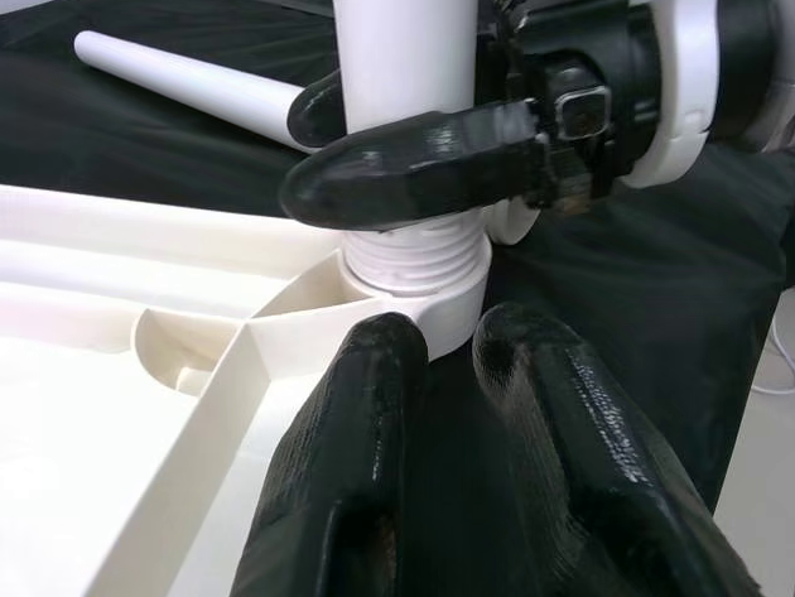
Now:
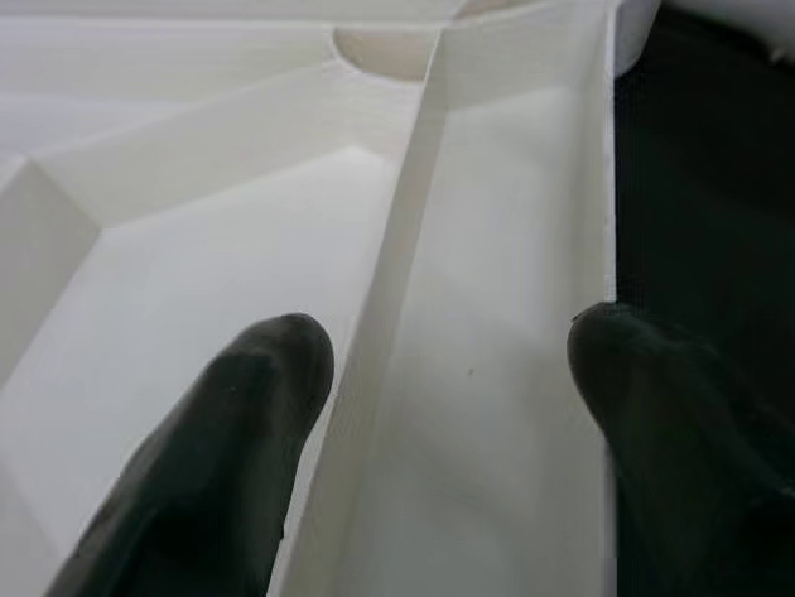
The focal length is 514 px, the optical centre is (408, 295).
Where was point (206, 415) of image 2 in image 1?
on the gripper
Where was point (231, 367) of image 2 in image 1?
on the gripper
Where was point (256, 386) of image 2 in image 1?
on the gripper
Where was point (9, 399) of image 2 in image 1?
out of view
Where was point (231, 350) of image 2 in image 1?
on the gripper
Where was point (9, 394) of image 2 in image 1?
out of view
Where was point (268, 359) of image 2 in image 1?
on the gripper
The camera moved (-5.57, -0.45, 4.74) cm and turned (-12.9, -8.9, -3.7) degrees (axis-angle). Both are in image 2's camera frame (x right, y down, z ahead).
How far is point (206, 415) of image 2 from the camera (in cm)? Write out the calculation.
Same point in image 1: it moves with the camera, so can't triangulate
Depth by eye ≈ 6.4 cm
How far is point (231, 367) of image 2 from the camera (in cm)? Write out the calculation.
Same point in image 1: it moves with the camera, so can't triangulate
Depth by eye ≈ 7.3 cm
